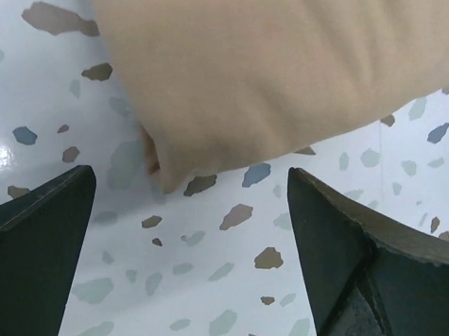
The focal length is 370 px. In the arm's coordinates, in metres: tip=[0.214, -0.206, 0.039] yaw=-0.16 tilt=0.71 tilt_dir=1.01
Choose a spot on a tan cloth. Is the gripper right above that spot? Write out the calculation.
Tan cloth: at (274, 17)
Going straight down, the gripper lands at: (180, 164)
Error right in the picture ≈ 0.039 m
Error up in the picture ≈ 0.063 m
Picture right, in the arm's axes = (cos(yaw), sin(yaw)) = (cos(-0.16), sin(-0.16)) = (0.987, -0.159)
Picture up, in the arm's axes = (-sin(yaw), cos(yaw)) = (0.159, 0.987)
Move = error right * picture right + error up * picture up = 0.039 * (0.987, -0.159) + 0.063 * (0.159, 0.987) = (0.049, 0.056) m
New position = tip + move = (0.214, -0.206) + (0.049, 0.056) = (0.263, -0.150) m
Length of the move = sqrt(0.049^2 + 0.056^2) = 0.074 m
Lined up (within 0.02 m)? 0.074 >= 0.02, so no
